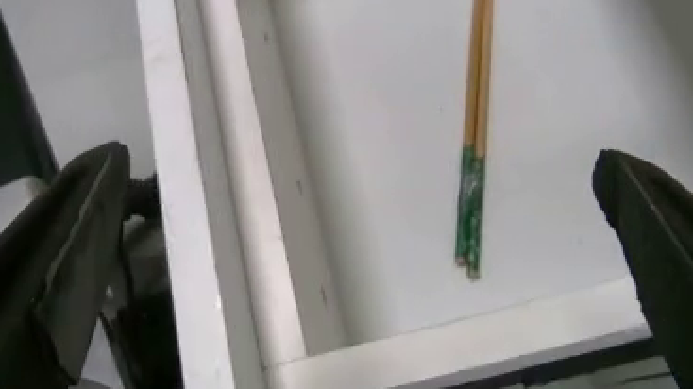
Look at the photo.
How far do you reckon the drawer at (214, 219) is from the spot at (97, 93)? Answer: I'd say 805 mm.
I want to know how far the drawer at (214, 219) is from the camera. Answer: Close to 232 mm.
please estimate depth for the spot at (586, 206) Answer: Maybe 356 mm.
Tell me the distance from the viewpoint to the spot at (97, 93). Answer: 943 mm from the camera.
